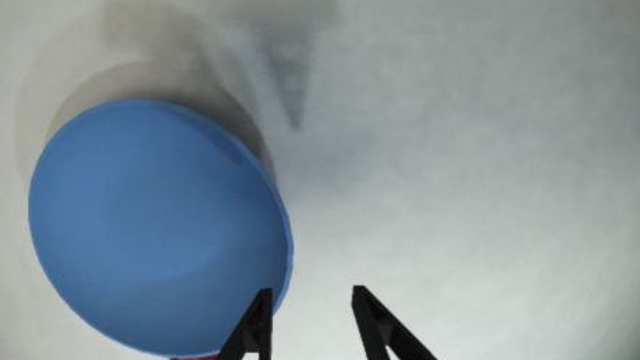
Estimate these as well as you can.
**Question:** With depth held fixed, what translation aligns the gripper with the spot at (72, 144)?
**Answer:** Needs 13.0 cm to the left and 5.2 cm up to point at the spot at (72, 144).

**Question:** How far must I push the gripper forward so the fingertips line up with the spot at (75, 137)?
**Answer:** Looks like 5.8 cm.

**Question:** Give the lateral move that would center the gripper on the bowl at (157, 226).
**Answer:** Roughly 9.2 cm to the left for the bowl.

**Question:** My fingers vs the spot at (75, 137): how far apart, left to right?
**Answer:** 12.6 cm to the left or so.

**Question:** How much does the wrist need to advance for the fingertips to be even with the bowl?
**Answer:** 8.7 cm ahead.

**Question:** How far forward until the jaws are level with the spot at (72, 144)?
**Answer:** About 6.0 cm, forward only.

